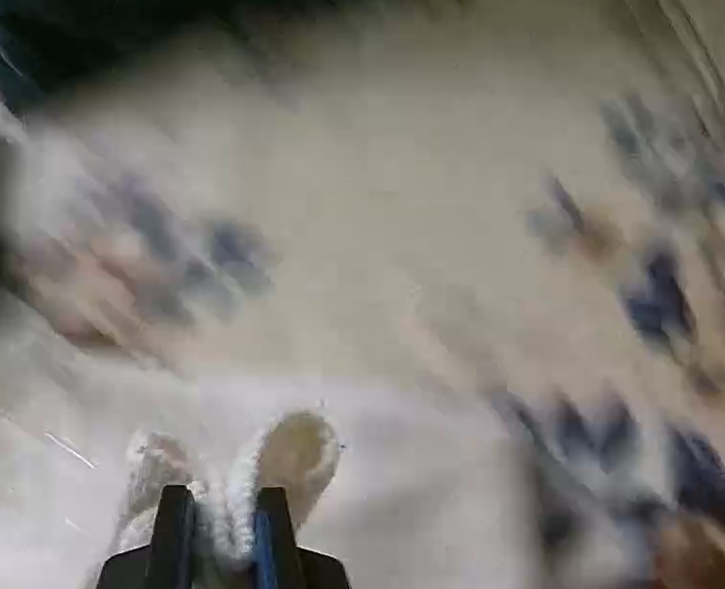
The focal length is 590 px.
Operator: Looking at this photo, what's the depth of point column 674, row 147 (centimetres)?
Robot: Approx. 28.9 cm
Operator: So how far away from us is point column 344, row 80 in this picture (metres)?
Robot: Approx. 0.354 m
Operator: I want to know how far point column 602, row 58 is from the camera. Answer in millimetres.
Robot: Approx. 323 mm
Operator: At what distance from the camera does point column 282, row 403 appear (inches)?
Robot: Approx. 10.4 in
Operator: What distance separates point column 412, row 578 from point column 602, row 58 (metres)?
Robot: Approx. 0.301 m
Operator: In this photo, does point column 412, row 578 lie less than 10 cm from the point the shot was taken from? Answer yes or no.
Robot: No
